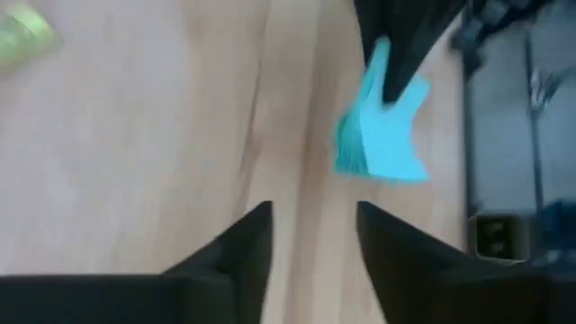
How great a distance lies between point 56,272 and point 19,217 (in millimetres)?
36

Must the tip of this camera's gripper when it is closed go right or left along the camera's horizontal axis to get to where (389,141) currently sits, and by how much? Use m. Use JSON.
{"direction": "right", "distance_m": 0.046}

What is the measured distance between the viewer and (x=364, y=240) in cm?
9.9

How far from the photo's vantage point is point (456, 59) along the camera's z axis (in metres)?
0.337

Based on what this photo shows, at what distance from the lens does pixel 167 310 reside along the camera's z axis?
1.45 inches

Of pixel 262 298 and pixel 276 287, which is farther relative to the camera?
pixel 276 287

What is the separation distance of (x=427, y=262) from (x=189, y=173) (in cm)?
16.8

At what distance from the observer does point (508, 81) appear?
1.255 feet

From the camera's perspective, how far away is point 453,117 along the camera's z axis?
0.314m

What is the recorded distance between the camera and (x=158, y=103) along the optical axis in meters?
0.199

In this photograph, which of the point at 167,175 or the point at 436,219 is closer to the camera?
the point at 167,175

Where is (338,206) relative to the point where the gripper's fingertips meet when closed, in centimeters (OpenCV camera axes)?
(2.9, 1.5, 12.8)

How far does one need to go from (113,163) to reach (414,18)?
19.1 centimetres

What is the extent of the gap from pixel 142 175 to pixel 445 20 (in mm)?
199

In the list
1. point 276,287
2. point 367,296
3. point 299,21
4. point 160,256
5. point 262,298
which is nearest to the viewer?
point 262,298

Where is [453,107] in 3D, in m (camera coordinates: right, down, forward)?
(0.178, -0.063, 0.317)

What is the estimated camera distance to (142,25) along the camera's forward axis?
20.6 centimetres

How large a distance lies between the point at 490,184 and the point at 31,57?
1.365 feet

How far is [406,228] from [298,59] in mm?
202

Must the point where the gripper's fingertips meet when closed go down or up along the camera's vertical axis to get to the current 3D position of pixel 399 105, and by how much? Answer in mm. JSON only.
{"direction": "up", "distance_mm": 55}

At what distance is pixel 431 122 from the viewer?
299 millimetres

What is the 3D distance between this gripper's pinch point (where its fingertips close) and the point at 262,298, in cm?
3.6

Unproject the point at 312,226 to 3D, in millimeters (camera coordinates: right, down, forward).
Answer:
(17, 47, 225)

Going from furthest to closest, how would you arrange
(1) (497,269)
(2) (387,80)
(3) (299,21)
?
(3) (299,21) → (2) (387,80) → (1) (497,269)

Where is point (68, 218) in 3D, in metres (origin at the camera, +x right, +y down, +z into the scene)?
(-0.128, 0.031, 0.167)

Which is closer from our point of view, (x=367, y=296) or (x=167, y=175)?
(x=167, y=175)

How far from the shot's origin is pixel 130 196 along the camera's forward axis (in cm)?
18.1
